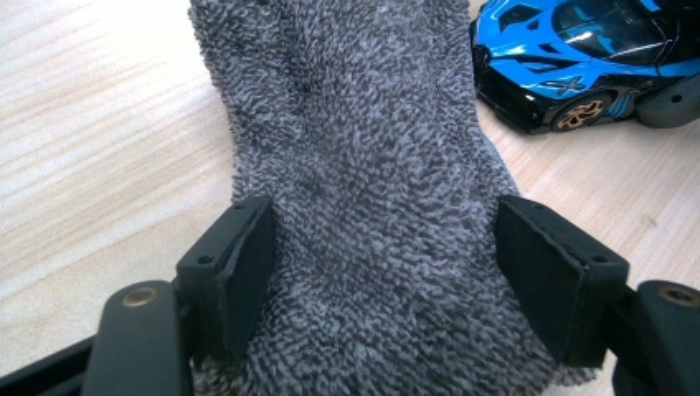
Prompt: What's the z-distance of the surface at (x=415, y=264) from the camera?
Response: Estimated at 3.4 inches.

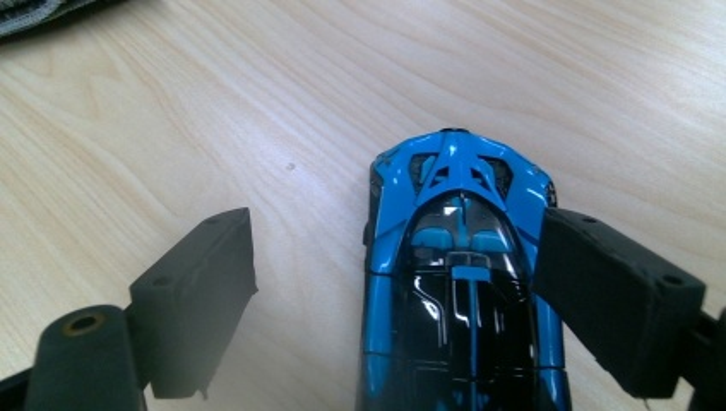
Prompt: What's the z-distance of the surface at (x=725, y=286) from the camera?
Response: Estimated at 5.5 inches.

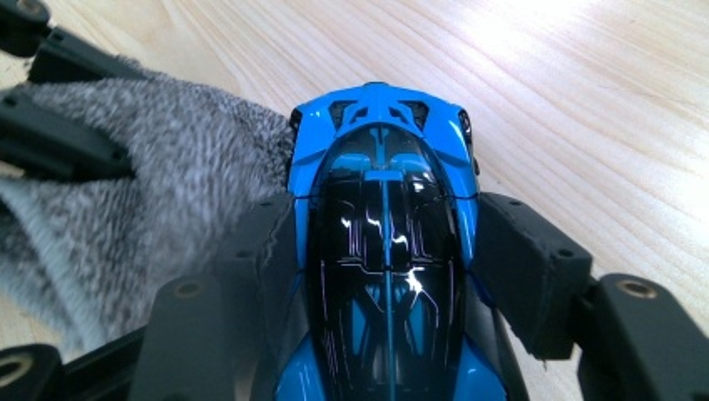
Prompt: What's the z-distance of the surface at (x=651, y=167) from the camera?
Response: Estimated at 5.8 inches.

